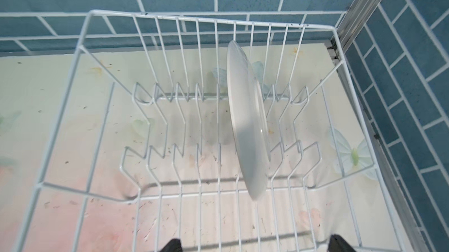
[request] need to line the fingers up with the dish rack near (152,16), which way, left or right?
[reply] left
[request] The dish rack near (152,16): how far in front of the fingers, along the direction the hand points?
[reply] 22.5 cm
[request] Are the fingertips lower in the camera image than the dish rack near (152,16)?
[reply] yes
